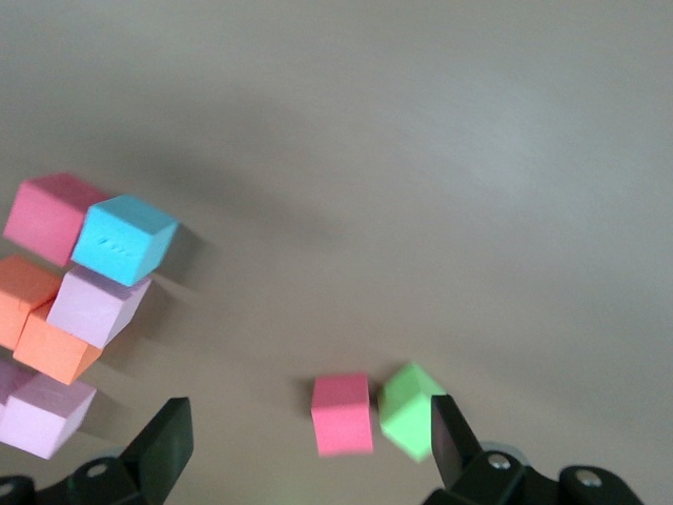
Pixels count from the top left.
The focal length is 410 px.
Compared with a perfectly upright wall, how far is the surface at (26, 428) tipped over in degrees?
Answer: 87
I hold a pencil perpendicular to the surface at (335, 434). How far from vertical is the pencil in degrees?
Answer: 2
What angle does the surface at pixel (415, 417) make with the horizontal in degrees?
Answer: 1
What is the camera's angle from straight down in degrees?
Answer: 18
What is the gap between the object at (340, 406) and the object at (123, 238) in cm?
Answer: 21.2
